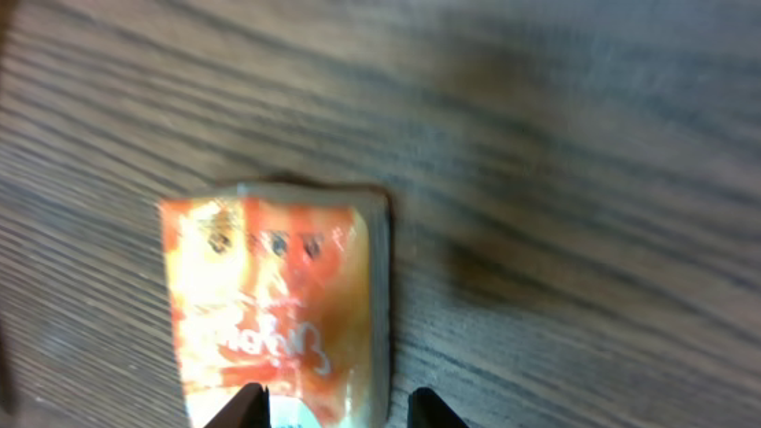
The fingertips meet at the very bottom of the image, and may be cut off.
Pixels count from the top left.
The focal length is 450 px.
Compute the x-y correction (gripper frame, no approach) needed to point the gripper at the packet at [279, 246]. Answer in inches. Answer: 0.5 inches to the left, 1.2 inches up.
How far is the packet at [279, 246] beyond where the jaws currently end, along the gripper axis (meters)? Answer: 0.016 meters.
